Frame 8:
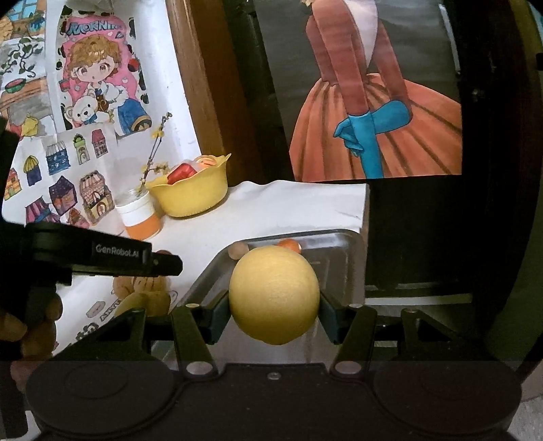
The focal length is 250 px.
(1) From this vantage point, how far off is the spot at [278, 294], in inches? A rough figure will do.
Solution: 4 inches.
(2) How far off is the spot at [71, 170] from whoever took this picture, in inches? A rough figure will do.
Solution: 15 inches.
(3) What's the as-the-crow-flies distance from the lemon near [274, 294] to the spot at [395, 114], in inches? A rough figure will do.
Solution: 30 inches.
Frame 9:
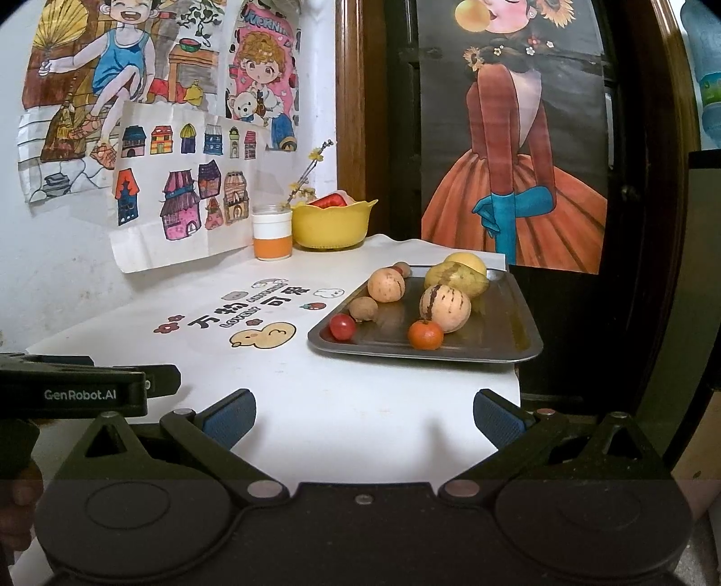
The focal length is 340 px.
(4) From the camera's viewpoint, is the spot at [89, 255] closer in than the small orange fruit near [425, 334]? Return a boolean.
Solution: False
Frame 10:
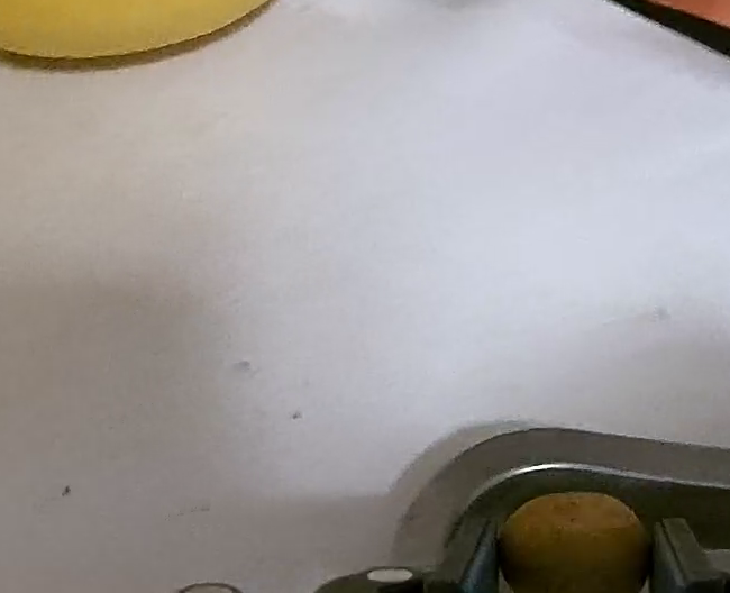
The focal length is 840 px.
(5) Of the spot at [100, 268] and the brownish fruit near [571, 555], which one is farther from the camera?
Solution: The spot at [100, 268].
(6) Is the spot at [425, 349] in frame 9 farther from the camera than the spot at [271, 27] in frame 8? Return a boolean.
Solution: False
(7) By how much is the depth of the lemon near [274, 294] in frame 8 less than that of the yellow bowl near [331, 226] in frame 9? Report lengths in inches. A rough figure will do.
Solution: 22 inches.
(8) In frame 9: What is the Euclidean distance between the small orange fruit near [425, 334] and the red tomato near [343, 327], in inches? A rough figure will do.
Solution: 3 inches.
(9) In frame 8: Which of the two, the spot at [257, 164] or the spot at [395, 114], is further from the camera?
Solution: The spot at [257, 164].
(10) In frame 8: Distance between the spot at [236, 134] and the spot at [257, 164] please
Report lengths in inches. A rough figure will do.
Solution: 6 inches.
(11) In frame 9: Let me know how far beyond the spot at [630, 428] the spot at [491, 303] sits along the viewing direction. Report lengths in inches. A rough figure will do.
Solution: 13 inches.
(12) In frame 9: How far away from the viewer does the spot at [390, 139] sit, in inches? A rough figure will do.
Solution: 38 inches.
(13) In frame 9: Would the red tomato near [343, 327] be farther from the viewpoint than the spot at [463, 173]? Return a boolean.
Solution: False
